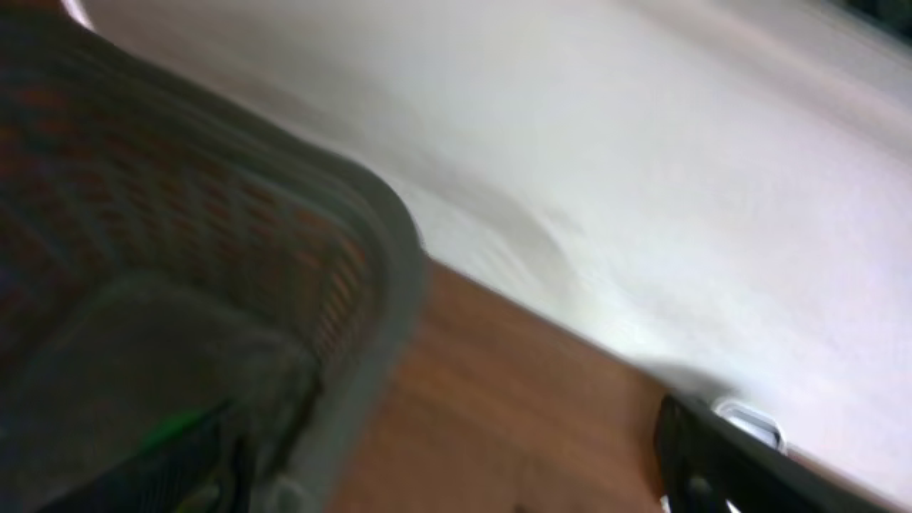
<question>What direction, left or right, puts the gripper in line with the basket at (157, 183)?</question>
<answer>From the hand's current position, the basket at (157, 183) is to the left.</answer>
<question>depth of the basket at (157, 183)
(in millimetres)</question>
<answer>The basket at (157, 183) appears at a camera distance of 314 mm.</answer>
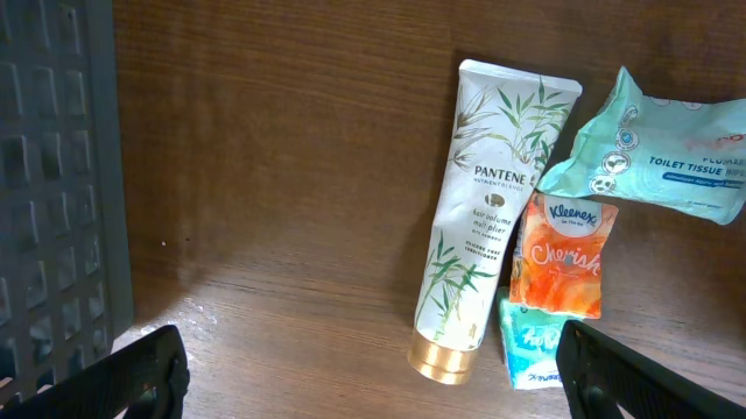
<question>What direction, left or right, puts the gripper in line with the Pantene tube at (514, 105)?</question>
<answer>From the hand's current position, the Pantene tube at (514, 105) is to the right.</answer>
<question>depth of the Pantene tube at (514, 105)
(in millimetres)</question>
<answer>The Pantene tube at (514, 105) appears at a camera distance of 234 mm.</answer>
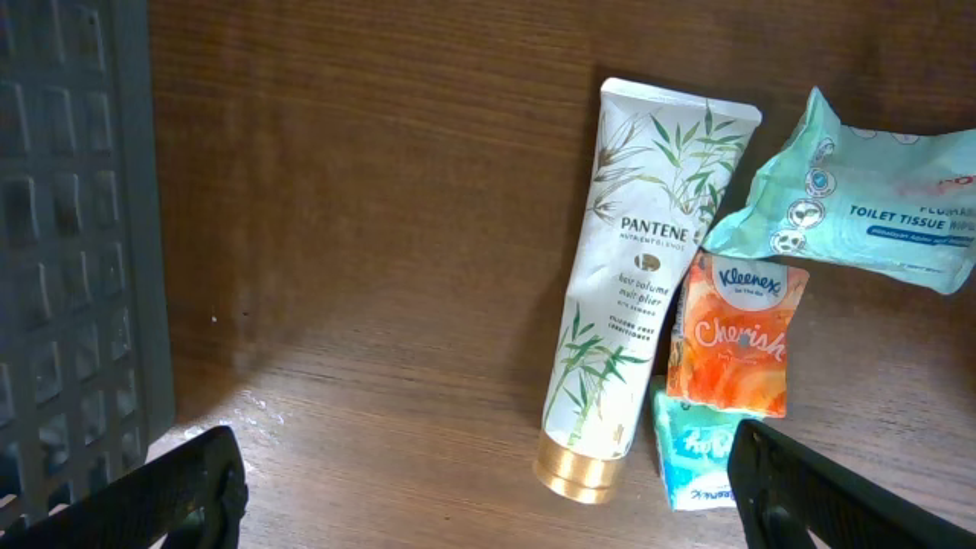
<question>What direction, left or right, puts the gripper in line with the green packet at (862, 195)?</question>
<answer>From the hand's current position, the green packet at (862, 195) is to the right.</answer>
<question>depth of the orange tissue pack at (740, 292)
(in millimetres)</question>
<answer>The orange tissue pack at (740, 292) appears at a camera distance of 239 mm.</answer>
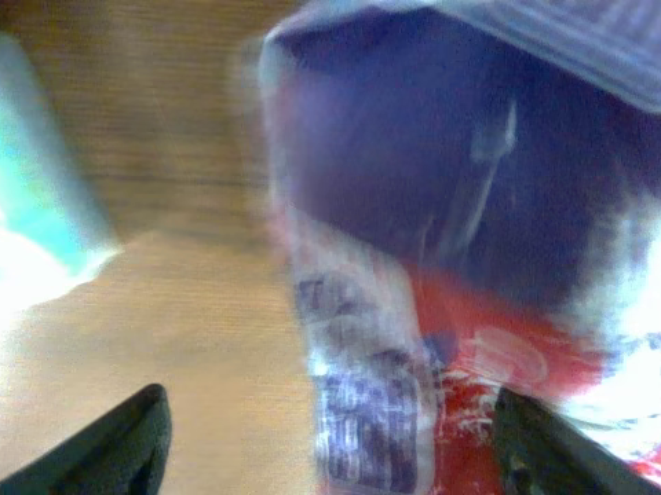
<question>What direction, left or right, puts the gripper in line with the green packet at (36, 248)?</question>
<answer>From the hand's current position, the green packet at (36, 248) is to the left.</answer>
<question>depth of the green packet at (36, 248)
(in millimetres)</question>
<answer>The green packet at (36, 248) appears at a camera distance of 142 mm.</answer>
